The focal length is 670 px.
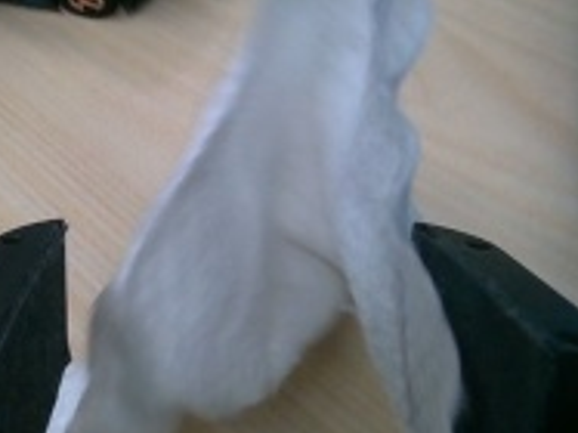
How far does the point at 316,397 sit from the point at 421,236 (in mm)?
44

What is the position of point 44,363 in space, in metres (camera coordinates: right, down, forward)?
(-0.033, 0.020, 0.087)

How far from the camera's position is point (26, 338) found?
7.7cm

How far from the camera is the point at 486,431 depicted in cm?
8.5

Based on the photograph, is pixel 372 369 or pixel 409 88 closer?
pixel 372 369

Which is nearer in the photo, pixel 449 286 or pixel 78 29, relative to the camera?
pixel 449 286

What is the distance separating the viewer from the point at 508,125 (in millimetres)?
179

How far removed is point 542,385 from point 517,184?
0.334 feet

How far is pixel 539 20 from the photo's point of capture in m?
0.20

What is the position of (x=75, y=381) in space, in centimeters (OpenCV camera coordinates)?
(-4.3, 3.3, 13.0)

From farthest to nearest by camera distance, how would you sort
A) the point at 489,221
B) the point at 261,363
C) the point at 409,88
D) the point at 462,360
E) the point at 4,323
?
the point at 409,88, the point at 489,221, the point at 261,363, the point at 462,360, the point at 4,323

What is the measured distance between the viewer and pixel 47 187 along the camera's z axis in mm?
167

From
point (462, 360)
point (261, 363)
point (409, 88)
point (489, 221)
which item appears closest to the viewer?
point (462, 360)

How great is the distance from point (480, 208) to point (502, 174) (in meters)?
0.01

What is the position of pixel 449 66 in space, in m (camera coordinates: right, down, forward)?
(0.042, -0.040, 0.190)

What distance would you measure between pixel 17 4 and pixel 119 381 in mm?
150

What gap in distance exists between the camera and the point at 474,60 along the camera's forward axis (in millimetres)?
191

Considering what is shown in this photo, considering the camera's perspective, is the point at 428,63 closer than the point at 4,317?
No

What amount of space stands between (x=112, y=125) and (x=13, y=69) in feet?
0.14

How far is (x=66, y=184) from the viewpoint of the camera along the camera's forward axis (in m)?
0.17

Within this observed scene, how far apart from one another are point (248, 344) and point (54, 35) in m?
0.13

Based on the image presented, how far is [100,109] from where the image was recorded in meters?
0.18

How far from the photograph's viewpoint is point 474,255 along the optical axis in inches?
3.68
